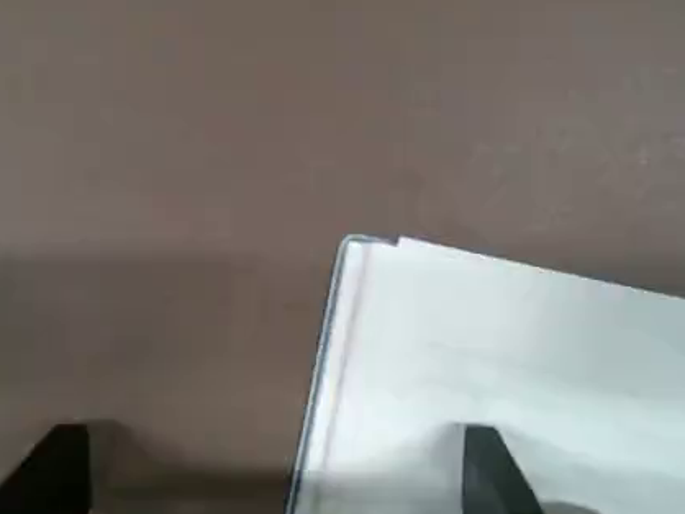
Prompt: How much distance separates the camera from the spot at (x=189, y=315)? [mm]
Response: Roughly 150 mm.

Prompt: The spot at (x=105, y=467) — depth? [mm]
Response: Approximately 150 mm.

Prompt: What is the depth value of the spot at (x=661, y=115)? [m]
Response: 0.151 m or so.

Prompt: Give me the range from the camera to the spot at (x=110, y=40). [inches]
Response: The spot at (x=110, y=40) sits about 5.8 in away.

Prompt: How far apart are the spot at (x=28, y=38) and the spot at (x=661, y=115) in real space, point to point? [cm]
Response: Roughly 15.2 cm.

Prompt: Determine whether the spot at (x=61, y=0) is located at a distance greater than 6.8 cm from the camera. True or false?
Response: true

